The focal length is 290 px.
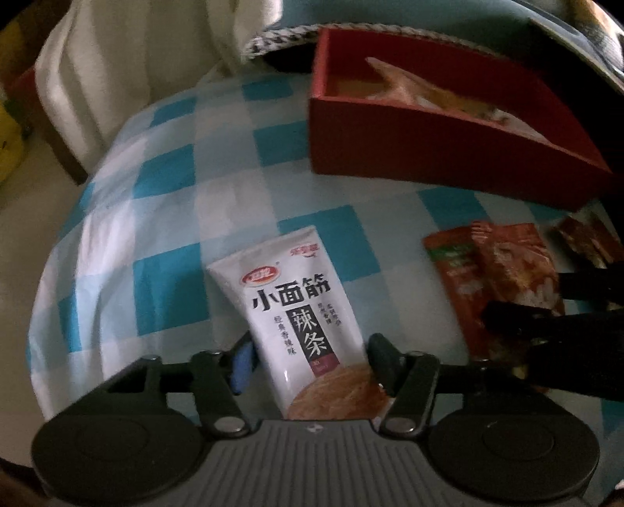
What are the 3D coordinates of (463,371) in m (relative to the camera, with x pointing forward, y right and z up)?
(0.086, 0.051, -0.034)

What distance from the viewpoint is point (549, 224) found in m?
0.20

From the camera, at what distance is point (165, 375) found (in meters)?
0.08

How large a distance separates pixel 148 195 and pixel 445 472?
0.806 feet

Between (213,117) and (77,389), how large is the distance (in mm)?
261

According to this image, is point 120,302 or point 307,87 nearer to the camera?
point 120,302

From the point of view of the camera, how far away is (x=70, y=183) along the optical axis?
35.4 cm

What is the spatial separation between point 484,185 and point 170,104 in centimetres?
33.1

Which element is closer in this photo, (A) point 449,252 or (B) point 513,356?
(B) point 513,356

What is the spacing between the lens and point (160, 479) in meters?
0.04

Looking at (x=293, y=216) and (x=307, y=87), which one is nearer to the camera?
(x=293, y=216)

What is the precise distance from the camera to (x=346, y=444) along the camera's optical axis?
5.5cm

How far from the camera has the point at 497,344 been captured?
0.15 m

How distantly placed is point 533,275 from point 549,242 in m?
0.08

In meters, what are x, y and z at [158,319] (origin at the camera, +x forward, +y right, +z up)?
(0.161, -0.096, -0.030)

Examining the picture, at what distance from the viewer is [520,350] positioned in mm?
125

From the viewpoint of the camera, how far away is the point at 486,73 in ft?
0.80

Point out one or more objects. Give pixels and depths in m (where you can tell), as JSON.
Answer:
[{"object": "red box", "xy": [410, 144], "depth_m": 0.172}, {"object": "blue-and-white checked cloth", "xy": [163, 203], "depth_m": 0.198}, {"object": "white snack packet", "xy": [296, 312], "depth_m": 0.142}, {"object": "orange packet", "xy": [514, 268], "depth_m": 0.152}, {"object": "teal cushion", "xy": [390, 12]}]
